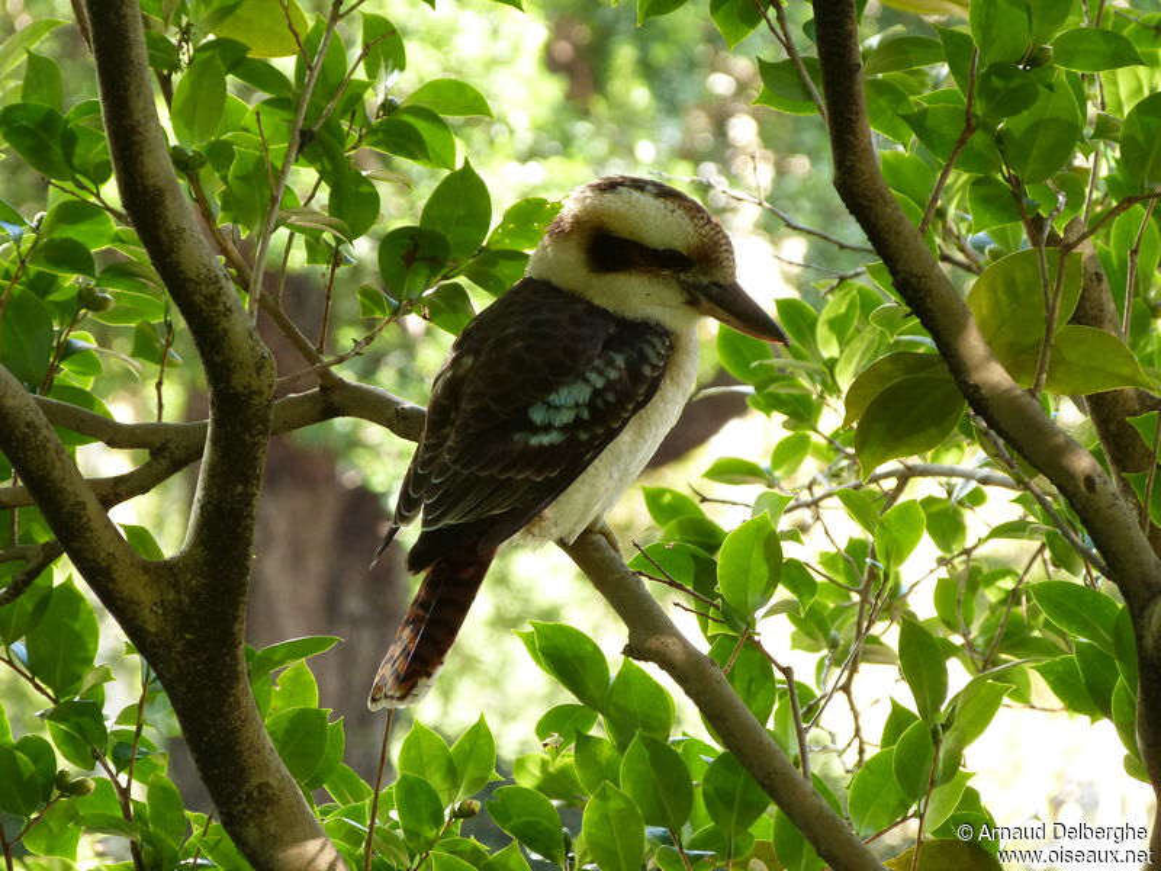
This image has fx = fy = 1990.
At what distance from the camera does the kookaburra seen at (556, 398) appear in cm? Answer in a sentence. The kookaburra seen at (556, 398) is at a depth of 108.8cm.
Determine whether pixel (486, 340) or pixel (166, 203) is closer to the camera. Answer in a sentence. Between pixel (486, 340) and pixel (166, 203), the one closer to the camera is pixel (166, 203).
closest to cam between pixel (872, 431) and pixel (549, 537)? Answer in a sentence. Between pixel (872, 431) and pixel (549, 537), the one closer to the camera is pixel (872, 431).
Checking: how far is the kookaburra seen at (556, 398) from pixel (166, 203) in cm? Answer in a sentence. A string stretched from the kookaburra seen at (556, 398) to pixel (166, 203) would measure 38.0cm.
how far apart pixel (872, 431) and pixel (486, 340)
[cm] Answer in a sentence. The segment joining pixel (872, 431) and pixel (486, 340) has a length of 34.5cm.
